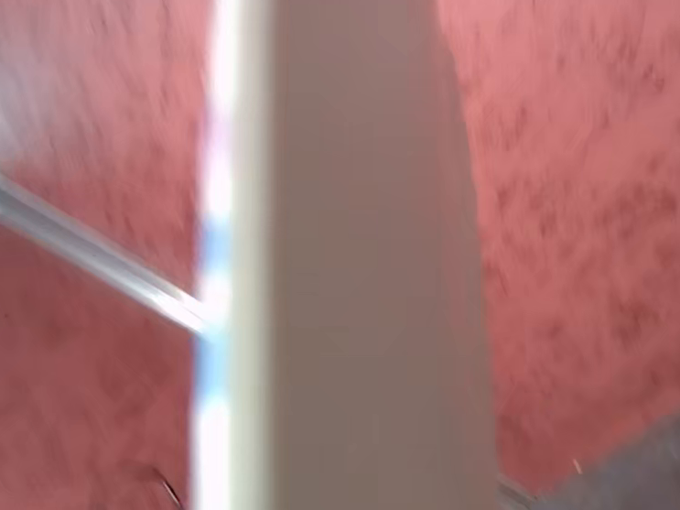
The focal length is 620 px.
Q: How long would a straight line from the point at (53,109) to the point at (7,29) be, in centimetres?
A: 9.3 centimetres
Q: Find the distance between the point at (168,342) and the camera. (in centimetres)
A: 99.3 centimetres
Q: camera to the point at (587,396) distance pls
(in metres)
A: 0.761 metres
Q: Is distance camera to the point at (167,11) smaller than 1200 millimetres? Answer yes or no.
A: yes
